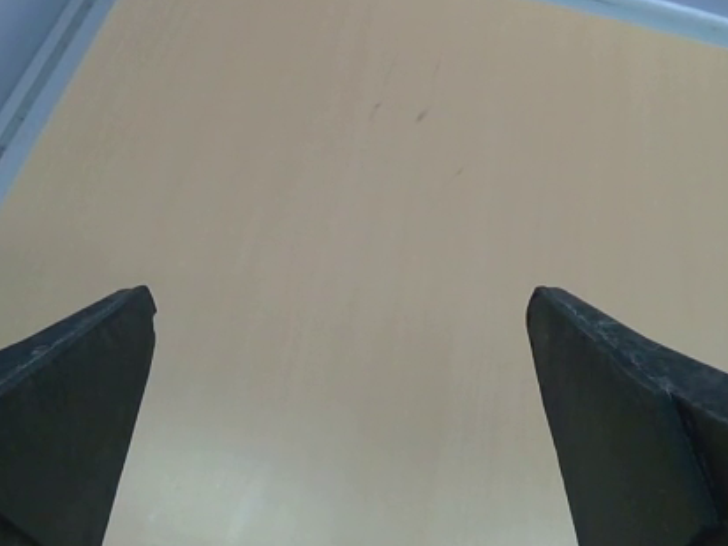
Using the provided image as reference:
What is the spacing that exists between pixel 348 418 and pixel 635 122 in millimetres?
322

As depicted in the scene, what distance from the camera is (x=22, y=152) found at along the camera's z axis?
460 millimetres

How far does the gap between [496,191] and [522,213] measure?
24 mm

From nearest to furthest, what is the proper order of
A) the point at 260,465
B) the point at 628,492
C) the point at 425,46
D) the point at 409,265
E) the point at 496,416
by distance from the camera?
the point at 628,492, the point at 260,465, the point at 496,416, the point at 409,265, the point at 425,46

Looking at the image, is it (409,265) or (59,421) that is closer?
(59,421)

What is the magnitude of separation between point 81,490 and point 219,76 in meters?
0.423

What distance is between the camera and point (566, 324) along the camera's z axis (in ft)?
0.422

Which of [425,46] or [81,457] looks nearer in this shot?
[81,457]

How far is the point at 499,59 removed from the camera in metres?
0.537

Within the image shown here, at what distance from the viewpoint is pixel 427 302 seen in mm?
437

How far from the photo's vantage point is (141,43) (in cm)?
49.9

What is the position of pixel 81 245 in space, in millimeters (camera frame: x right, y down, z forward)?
(-174, -17, 425)

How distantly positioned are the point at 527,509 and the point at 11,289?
32.3 cm

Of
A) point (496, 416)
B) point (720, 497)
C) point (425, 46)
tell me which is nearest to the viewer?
point (720, 497)

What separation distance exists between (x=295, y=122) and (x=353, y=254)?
0.111 m

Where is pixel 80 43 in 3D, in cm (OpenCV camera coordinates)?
(-21.3, -17.2, 50.5)

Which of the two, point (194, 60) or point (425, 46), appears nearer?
point (194, 60)

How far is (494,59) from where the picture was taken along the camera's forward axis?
536 mm

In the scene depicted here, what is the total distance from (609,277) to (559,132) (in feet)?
0.394

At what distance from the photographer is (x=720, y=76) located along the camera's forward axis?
1.837ft

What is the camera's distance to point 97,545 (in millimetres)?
125

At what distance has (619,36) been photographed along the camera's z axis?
567mm

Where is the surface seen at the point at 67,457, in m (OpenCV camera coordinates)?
(-0.047, 0.029, 0.111)
